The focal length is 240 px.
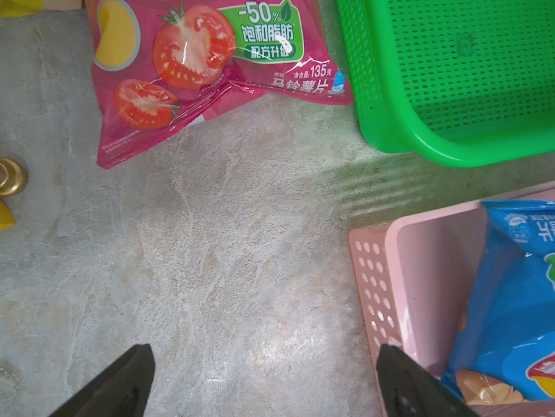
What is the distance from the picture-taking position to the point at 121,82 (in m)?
0.16

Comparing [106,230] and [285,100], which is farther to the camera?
[285,100]

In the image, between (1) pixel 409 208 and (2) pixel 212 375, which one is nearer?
(2) pixel 212 375

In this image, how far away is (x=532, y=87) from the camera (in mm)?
324

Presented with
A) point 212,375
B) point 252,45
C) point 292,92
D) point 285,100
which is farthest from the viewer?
point 285,100

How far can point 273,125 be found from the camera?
25.2cm

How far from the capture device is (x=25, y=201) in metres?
0.20

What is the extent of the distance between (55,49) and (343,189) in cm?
29.9

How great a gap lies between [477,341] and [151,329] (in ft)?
0.94

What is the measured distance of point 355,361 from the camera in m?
0.26

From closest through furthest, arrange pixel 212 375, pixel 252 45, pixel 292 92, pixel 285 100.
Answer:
1. pixel 252 45
2. pixel 292 92
3. pixel 212 375
4. pixel 285 100

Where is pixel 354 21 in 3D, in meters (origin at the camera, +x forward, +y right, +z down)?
(0.243, 0.074, -0.169)

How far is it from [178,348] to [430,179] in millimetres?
314

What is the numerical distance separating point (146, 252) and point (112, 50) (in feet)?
0.49

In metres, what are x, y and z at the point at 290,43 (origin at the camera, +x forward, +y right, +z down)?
(0.169, 0.008, -0.105)

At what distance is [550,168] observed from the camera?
0.32 m

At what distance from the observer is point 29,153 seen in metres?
0.21

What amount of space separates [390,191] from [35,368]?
37.1 centimetres

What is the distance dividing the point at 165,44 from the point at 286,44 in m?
0.08

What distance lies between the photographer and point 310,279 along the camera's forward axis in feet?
0.82

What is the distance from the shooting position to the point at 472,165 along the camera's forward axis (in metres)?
0.18

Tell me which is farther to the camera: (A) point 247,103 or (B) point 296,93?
(A) point 247,103

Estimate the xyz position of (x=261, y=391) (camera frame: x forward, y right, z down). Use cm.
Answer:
(23.3, -1.6, 16.7)
